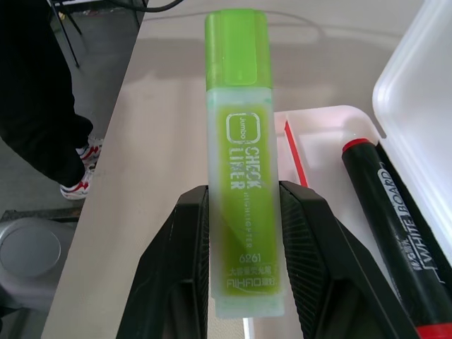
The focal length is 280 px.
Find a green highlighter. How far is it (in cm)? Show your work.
Location: (244, 198)
Opposite edges: (208, 164), (276, 162)
Apparent size = sqrt((276 - 208)^2 + (164 - 162)^2) = 68 px
Real size ≈ 2.2 cm
Distance = focal length * real size / apparent size = 280 * 2.2 / 68 = 9.1 cm
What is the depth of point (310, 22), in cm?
26.7
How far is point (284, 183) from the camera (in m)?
0.092
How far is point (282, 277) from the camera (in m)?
0.088
